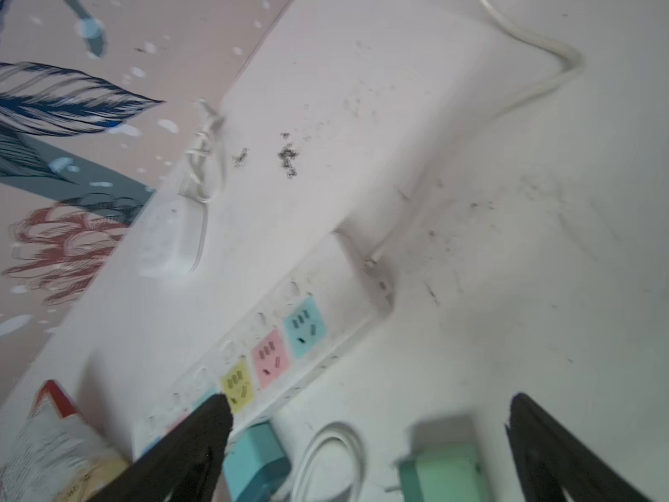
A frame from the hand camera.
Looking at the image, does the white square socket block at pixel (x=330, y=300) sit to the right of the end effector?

No

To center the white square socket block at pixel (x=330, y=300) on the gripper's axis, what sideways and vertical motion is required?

2.8 centimetres to the left, 4.5 centimetres down

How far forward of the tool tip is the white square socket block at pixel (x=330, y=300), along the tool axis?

11.5 centimetres

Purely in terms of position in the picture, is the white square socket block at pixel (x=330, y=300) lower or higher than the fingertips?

Higher

